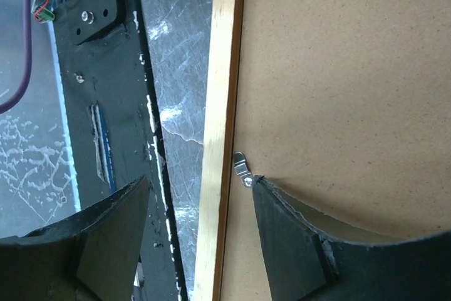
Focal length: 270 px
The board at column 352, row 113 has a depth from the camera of 5.3 inches.
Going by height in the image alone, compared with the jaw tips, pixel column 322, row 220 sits lower.
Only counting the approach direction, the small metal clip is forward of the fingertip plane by 0.5 inches.
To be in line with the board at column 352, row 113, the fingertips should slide 3.0 inches to the right.
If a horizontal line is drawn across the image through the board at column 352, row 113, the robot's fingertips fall below it.
